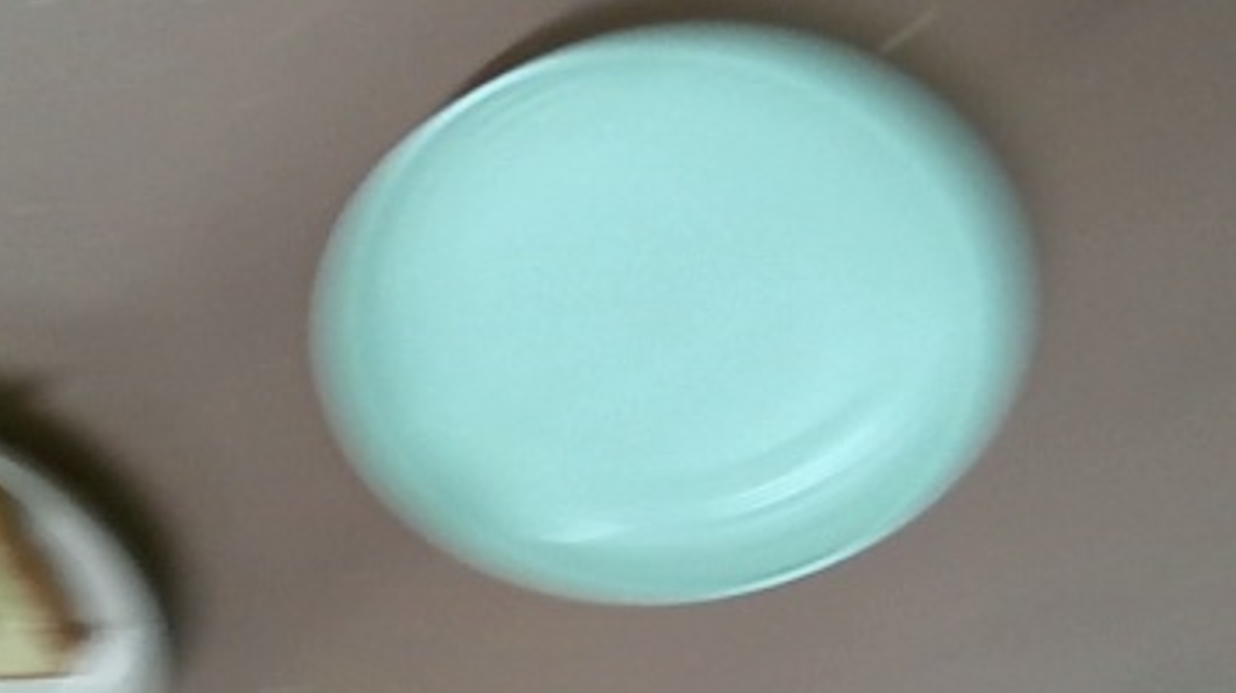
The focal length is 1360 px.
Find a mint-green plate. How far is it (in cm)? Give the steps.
Location: (677, 313)
Endpoints: (336, 427), (1014, 202)
Apparent size = sqrt((1014 - 336)^2 + (427 - 202)^2) = 714 px
Physical size: about 21.2 cm
Depth = focal length * physical size / apparent size = 1360 * 21.2 / 714 = 40.4 cm
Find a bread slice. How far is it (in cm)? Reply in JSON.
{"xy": [26, 635], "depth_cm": 49.7}
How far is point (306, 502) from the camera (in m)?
0.478
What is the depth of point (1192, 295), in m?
0.404
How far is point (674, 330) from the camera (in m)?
0.417
